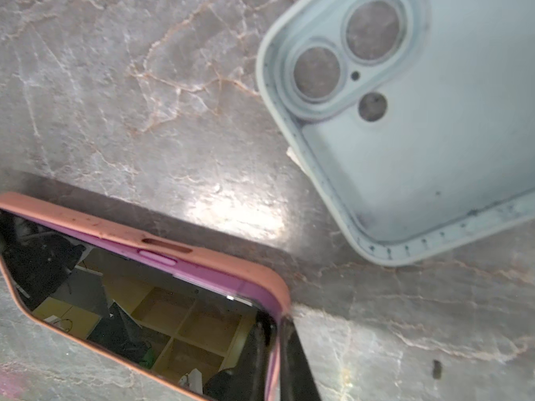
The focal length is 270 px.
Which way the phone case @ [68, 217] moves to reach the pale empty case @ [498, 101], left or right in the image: right.
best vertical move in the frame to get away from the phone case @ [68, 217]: down
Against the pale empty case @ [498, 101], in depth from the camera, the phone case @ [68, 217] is farther.
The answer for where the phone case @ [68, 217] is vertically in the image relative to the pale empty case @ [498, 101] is down.
